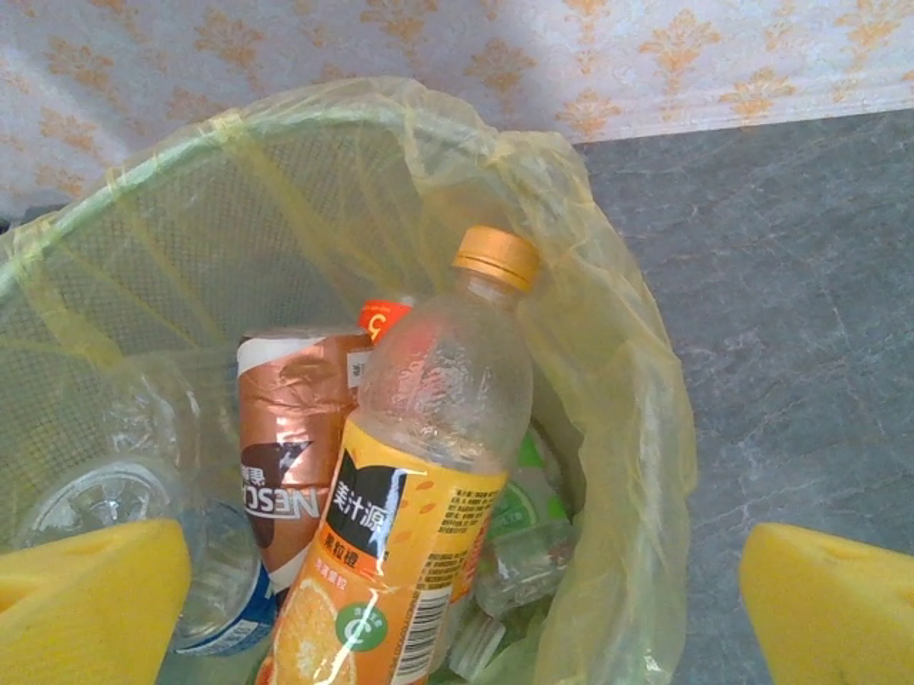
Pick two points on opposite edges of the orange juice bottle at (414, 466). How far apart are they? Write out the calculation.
Physical span ≈ 5.6 cm
Edges: (343, 441), (496, 496)
Span in the image = sqrt((496 - 343)^2 + (496 - 441)^2) = 163 px
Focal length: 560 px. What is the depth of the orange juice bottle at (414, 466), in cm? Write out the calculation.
Distance = focal length * physical span / span in the image = 560 * 5.6 / 163 = 19.2 cm
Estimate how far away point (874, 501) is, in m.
0.37
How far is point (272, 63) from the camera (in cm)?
46.8
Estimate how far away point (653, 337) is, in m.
0.15
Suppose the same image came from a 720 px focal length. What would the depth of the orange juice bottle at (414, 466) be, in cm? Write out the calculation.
Distance = focal length * physical span / span in the image = 720 * 5.6 / 163 = 24.7 cm
